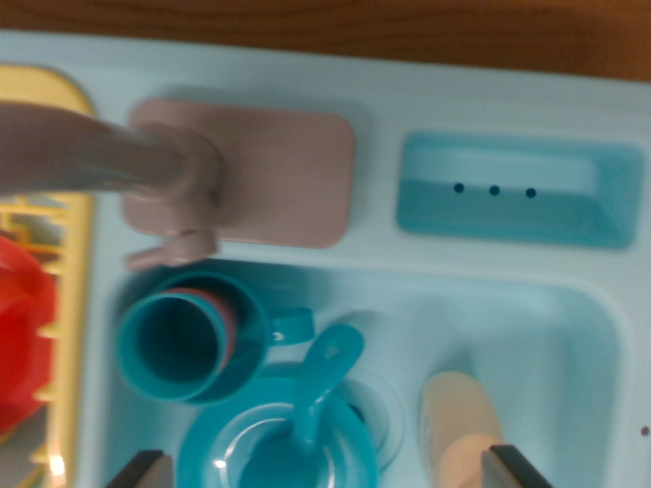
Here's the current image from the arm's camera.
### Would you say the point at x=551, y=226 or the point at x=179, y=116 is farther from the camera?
the point at x=551, y=226

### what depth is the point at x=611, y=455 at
~24.7 cm

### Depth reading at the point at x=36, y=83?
~23.5 cm

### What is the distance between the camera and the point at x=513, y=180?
~27.7 cm

